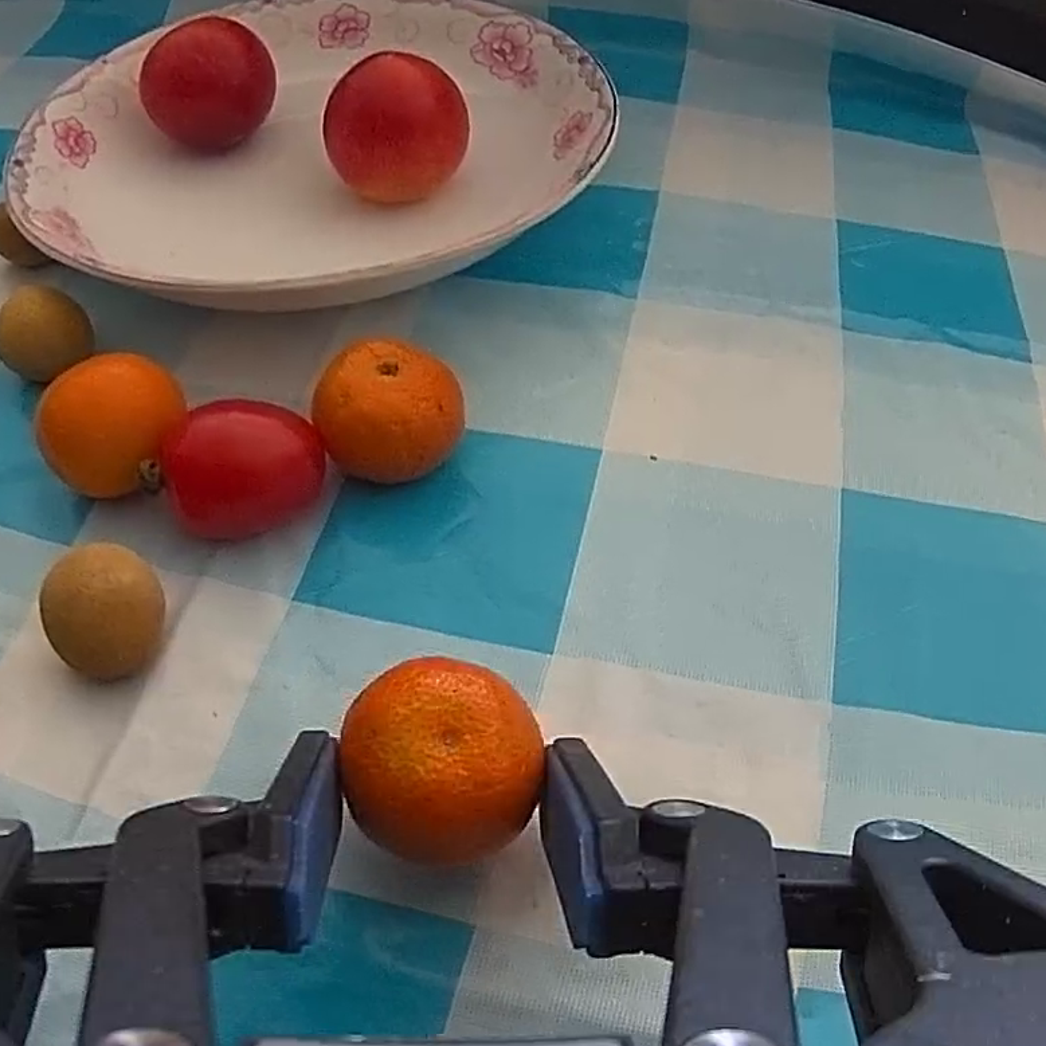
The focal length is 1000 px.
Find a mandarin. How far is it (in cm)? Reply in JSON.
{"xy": [437, 748], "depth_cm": 13.2}
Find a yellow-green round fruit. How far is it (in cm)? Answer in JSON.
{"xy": [101, 603], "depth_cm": 18.7}
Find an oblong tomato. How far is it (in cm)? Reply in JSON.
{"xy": [242, 470], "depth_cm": 20.5}
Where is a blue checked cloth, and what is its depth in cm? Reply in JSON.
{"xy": [839, 494], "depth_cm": 21.5}
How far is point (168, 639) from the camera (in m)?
0.202
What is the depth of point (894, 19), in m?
0.323
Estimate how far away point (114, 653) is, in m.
0.190
